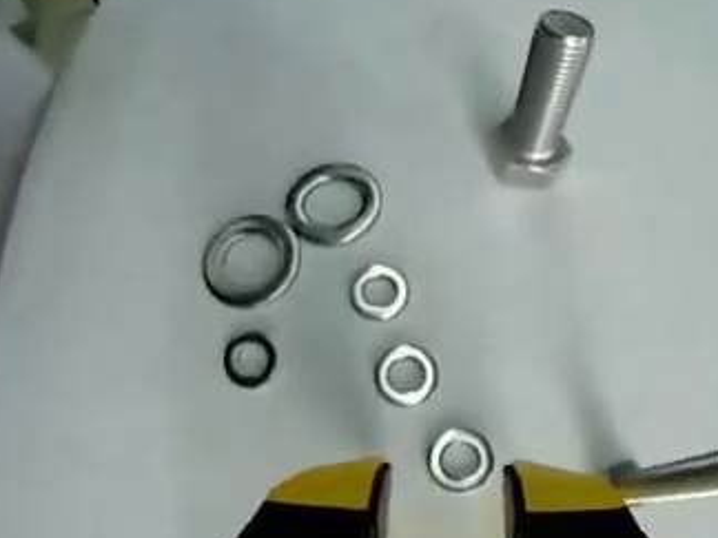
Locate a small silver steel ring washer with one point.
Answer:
(459,459)

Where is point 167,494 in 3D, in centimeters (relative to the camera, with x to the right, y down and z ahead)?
(-6.2, 7.0, 12.6)

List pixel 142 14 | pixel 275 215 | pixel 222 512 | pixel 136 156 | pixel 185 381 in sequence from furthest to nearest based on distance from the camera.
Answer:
pixel 142 14 > pixel 136 156 > pixel 275 215 > pixel 185 381 > pixel 222 512

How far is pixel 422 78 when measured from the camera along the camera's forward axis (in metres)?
0.201

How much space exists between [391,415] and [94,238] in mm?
139

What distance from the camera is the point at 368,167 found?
0.584 ft

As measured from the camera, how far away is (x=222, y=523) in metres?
0.122

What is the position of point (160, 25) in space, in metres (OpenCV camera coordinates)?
(-0.131, -0.150, 0.249)

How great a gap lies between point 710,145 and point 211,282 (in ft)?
0.749

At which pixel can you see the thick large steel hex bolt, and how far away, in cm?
[544, 96], 13.7 cm

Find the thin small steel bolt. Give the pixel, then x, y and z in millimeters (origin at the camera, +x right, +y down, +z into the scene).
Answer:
(683, 470), at (67, 44, 75)

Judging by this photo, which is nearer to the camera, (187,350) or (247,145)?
(187,350)

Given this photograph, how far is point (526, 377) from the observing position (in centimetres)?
13.4

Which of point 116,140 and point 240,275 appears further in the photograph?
point 116,140

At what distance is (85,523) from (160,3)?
0.304m

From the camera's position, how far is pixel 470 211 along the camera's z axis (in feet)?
0.540

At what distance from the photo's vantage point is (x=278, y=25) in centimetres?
23.2

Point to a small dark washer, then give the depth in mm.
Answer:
[249,361], 145 mm

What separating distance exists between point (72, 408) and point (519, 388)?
0.154m

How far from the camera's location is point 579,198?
164 millimetres

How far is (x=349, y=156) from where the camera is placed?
18.2cm
